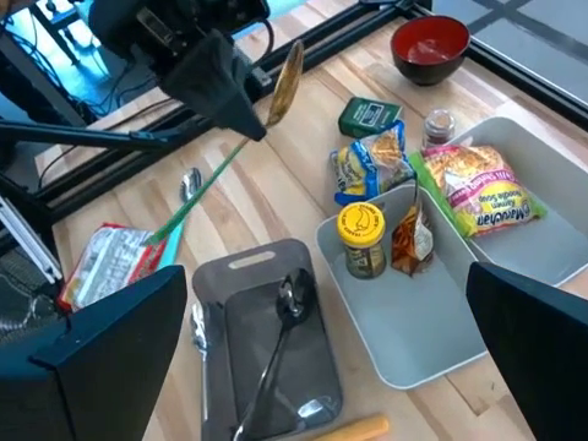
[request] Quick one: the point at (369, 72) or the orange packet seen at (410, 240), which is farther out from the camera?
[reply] the point at (369, 72)
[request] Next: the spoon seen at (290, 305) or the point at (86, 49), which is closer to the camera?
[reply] the spoon seen at (290, 305)
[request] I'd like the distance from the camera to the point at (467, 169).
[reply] ~17.9 in
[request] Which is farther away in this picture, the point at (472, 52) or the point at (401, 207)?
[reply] the point at (472, 52)
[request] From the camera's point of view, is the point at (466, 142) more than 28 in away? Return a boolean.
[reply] false
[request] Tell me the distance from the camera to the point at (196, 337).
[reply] ~19.3 in
